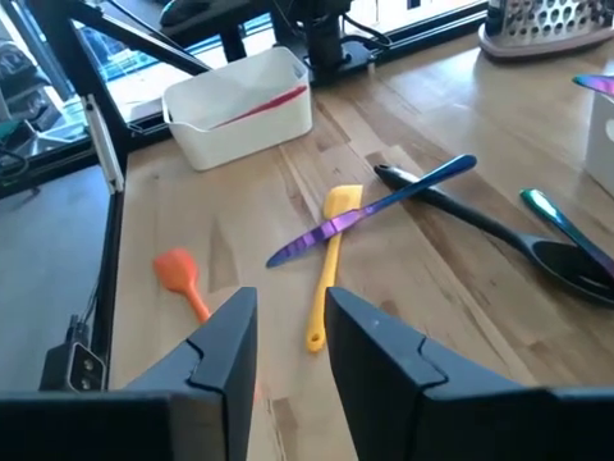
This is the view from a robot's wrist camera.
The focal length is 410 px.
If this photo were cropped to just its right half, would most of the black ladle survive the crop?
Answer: Yes.
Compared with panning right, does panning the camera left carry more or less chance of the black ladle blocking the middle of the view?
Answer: Less.
